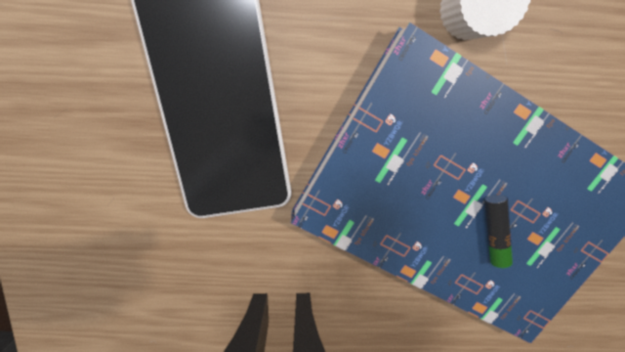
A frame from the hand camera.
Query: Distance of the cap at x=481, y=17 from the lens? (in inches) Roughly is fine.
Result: 8 in
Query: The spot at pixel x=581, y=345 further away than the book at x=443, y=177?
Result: yep
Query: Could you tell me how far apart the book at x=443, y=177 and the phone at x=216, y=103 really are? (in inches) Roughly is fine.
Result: 6 in
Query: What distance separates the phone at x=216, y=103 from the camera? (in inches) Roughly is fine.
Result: 9 in
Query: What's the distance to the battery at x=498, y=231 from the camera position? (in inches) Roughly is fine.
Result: 9 in
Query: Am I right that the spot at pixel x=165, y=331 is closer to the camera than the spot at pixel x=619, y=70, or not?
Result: nope
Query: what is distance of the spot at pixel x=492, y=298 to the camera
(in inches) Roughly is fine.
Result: 11 in
